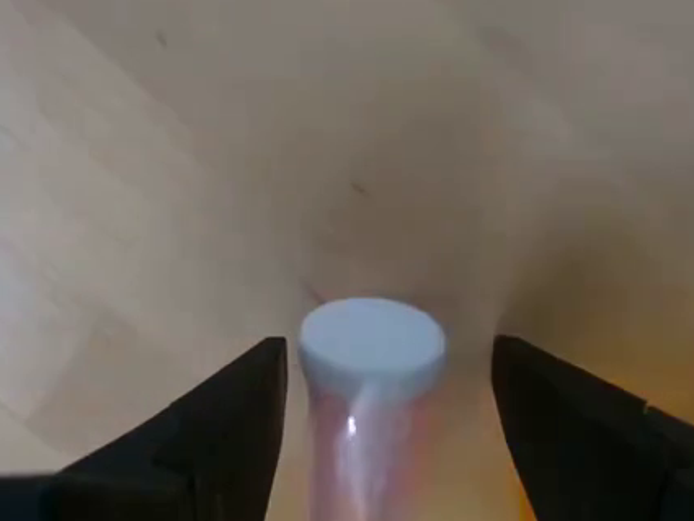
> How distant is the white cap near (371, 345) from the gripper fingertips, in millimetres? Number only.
11
